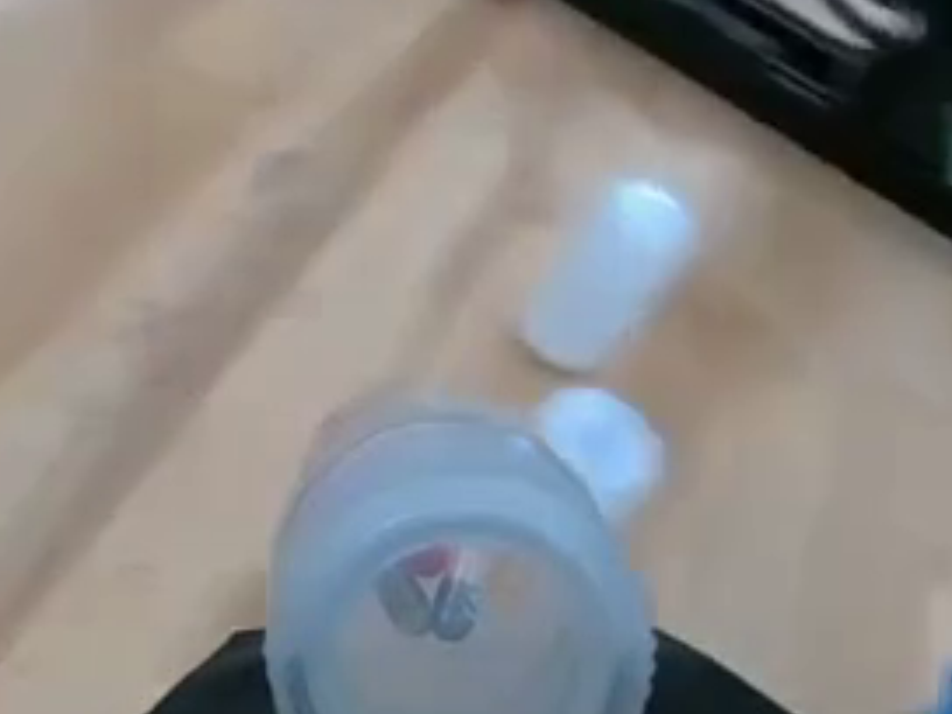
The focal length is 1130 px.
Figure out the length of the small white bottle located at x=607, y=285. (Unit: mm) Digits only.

64

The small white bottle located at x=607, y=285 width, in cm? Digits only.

3.3

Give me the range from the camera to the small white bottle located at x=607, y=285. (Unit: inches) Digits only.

14.2

